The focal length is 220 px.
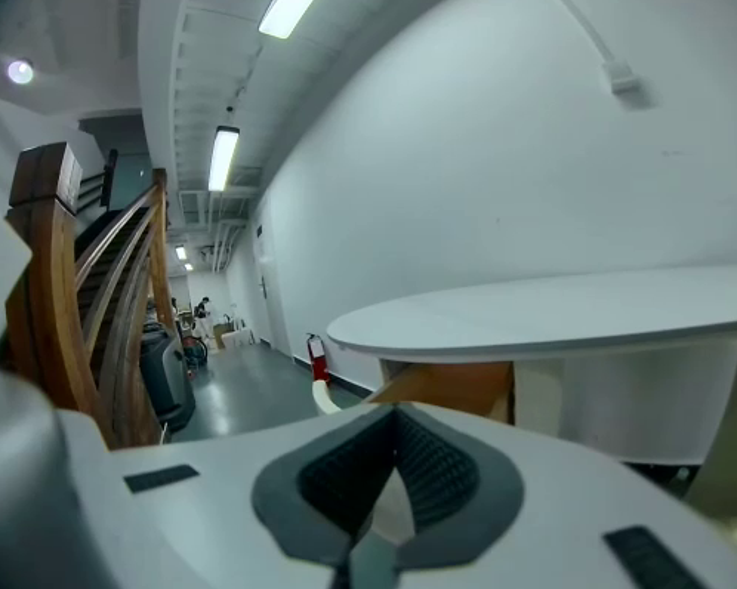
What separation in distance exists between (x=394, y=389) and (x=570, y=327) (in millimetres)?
297

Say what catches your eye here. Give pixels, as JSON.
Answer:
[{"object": "tabletop", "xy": [619, 307]}]

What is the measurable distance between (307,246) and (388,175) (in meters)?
1.03

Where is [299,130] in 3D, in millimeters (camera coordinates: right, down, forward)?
(-659, -1463, 1731)

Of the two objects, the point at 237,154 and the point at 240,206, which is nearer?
the point at 237,154

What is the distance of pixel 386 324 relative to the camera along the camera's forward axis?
0.37 m

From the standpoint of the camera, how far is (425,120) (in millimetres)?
797

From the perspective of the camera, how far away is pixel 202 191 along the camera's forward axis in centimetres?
253.2

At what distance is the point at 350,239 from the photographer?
4.414ft

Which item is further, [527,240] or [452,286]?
[452,286]

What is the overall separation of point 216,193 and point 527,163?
3441 millimetres

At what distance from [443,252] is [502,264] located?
0.25 m

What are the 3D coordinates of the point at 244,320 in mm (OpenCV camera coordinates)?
(-2993, 628, 5141)

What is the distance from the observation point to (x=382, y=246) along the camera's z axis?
3.709ft

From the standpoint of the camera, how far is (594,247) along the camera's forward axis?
0.44 meters

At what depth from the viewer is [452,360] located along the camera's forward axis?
21.5cm

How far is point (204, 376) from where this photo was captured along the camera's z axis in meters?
2.62

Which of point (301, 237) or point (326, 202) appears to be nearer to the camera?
point (326, 202)
